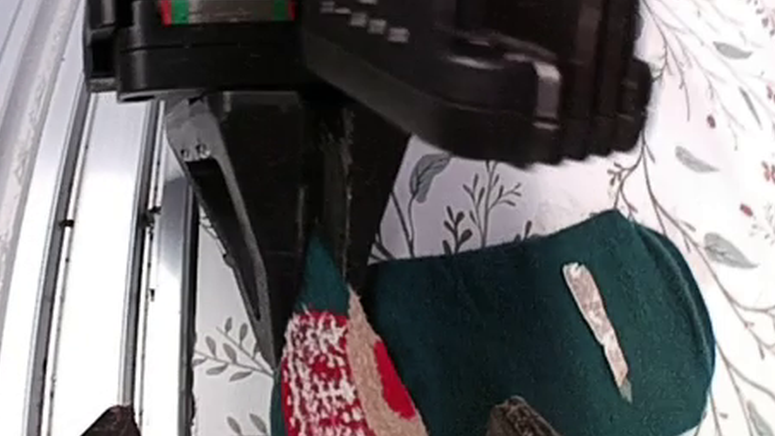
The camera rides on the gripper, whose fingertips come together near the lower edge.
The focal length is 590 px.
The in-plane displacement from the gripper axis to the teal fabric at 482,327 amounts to 5.4 centimeters to the right and 4.2 centimeters down.
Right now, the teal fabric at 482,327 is 9.6 centimeters from the gripper tips.
